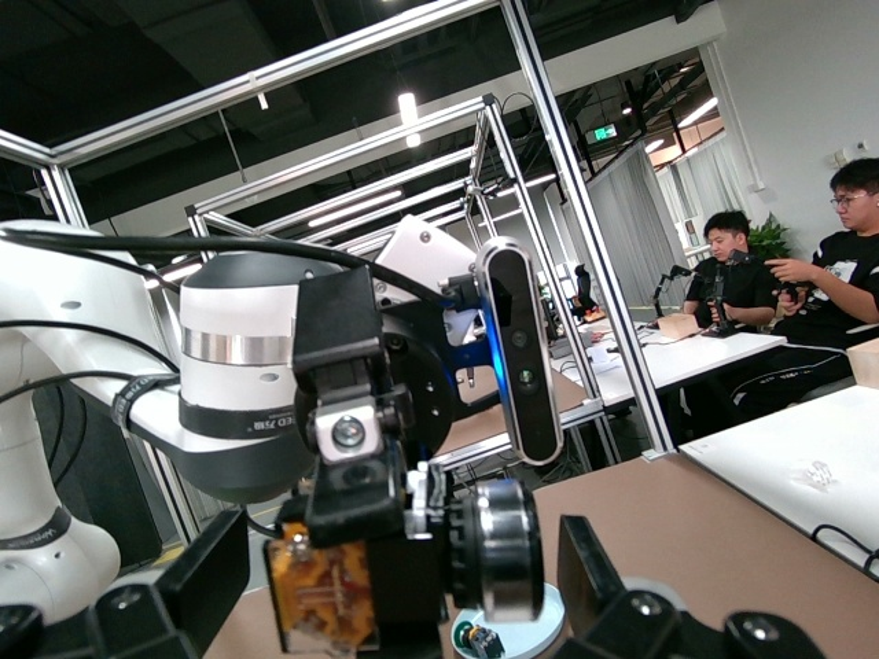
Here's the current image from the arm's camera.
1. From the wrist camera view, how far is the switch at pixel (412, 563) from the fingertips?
0.02 metres away.
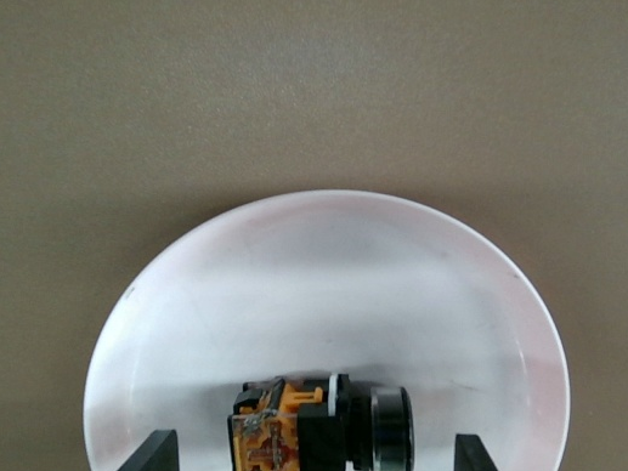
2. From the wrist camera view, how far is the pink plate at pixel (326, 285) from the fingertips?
0.06 metres away.
